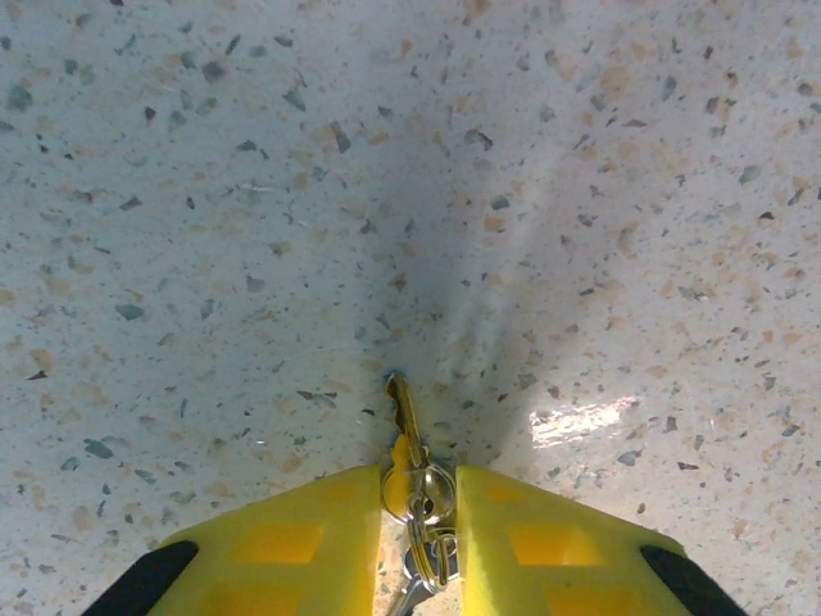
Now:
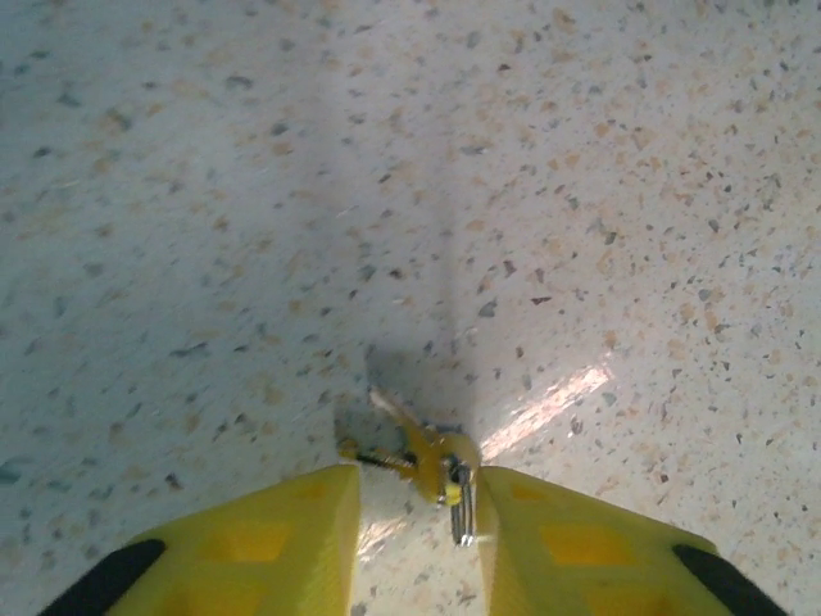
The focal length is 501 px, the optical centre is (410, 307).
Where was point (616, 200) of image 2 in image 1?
[816, 395]
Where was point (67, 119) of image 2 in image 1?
[284, 120]
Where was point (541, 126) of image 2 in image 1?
[776, 292]
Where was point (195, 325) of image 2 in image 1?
[333, 373]
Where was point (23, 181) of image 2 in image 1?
[217, 170]
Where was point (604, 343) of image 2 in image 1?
[730, 529]
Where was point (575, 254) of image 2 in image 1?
[744, 434]
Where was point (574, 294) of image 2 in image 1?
[723, 472]
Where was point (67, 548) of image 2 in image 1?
[133, 533]
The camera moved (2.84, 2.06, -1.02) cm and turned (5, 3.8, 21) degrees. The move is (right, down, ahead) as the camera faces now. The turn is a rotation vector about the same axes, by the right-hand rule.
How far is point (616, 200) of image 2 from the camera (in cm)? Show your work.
Same point in image 1: (816, 395)
Lens distortion: small
Without the rotation = (816, 395) rotated by (-5, -3.8, -21) degrees = (778, 294)
Parallax in x = 778 - 616 = 162 px
Pixels from centre = 778 - 410 = 368 px
Depth = (focal length * move right - pixels from centre * move ahead) / parallax = (501 * 2.84 - 368 * (-1.02)) / 162 = (1422.84 - (-375.36)) / 162 = 1798.2 / 162 = 11.1 cm
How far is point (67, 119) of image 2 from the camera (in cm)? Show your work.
Same point in image 1: (284, 120)
Lens distortion: small
Without the rotation = (284, 120) rotated by (-5, -3.8, -21) degrees = (201, 227)
Parallax in x = 201 - 67 = 134 px
Pixels from centre = 201 - 410 = -209 px
Depth = (focal length * move right - pixels from centre * move ahead) / parallax = (501 * 2.84 - (-209) * (-1.02)) / 134 = (1422.84 - 213.18) / 134 = 1209.66 / 134 = 9.0 cm
